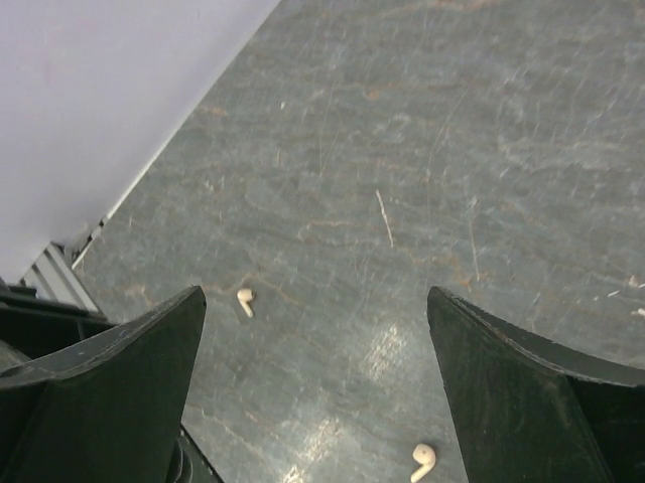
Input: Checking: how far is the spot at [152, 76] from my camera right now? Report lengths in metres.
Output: 0.613
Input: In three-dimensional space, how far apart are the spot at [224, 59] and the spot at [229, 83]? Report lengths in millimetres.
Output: 104
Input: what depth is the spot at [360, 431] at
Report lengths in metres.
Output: 0.354
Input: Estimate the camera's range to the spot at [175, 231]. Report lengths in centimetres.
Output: 53.1
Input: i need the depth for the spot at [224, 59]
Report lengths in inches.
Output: 26.4
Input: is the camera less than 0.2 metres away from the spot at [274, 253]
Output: no
